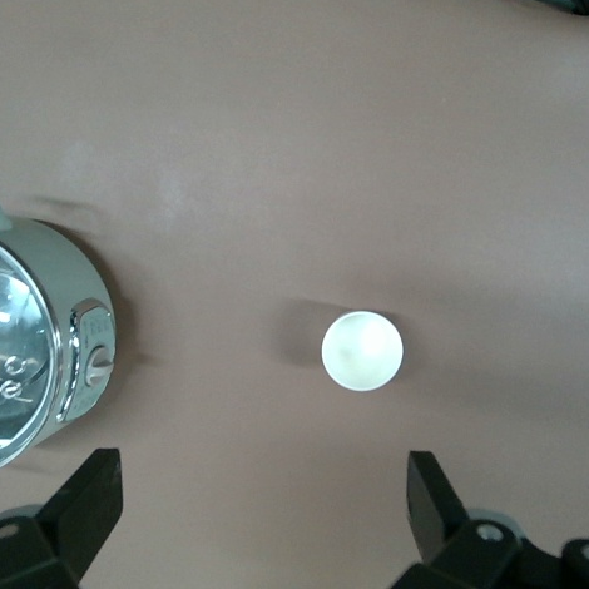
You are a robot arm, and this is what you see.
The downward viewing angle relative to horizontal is 83 deg.
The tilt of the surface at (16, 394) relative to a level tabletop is 22 deg.
